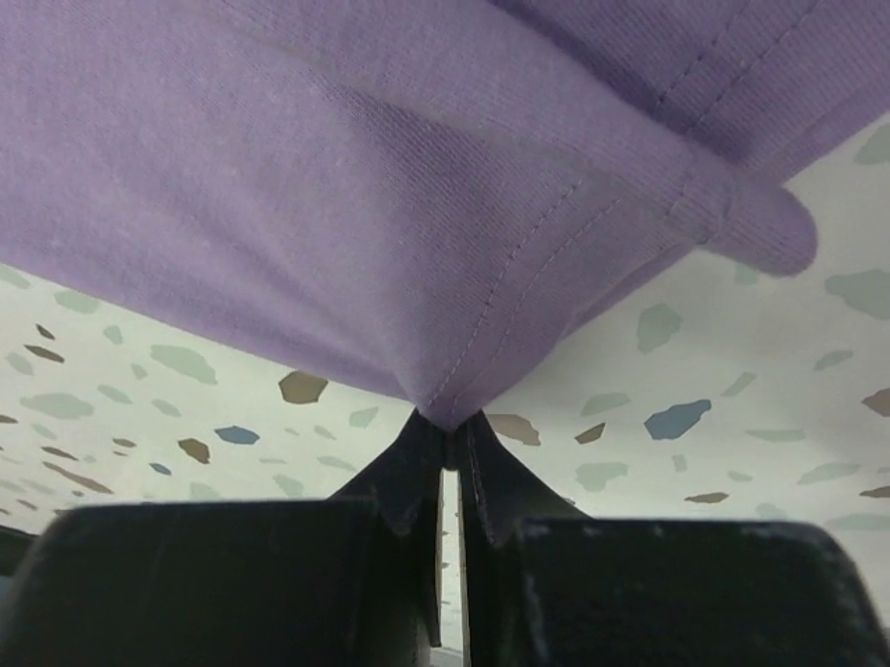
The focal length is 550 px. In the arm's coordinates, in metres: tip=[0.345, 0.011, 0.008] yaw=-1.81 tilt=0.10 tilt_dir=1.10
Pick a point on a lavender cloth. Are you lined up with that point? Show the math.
Lavender cloth: at (381, 195)
Going straight down, the gripper lands at: (451, 402)
Error right in the image ≈ -0.012 m
Error up in the image ≈ 0.068 m
Image right, in the arm's axes = (cos(yaw), sin(yaw)) = (cos(-1.81), sin(-1.81)) = (-0.237, -0.972)
Image up, in the arm's axes = (-sin(yaw), cos(yaw)) = (0.972, -0.237)
Move = error right * image right + error up * image up = -0.012 * (-0.237, -0.972) + 0.068 * (0.972, -0.237) = (0.069, -0.004) m
Goal = tip + move = (0.345, 0.011) + (0.069, -0.004) = (0.414, 0.007) m
Length of the move = sqrt(0.069^2 + (-0.004)^2) = 0.069 m
Lined up (within 0.02 m)? 0.069 >= 0.02, so no
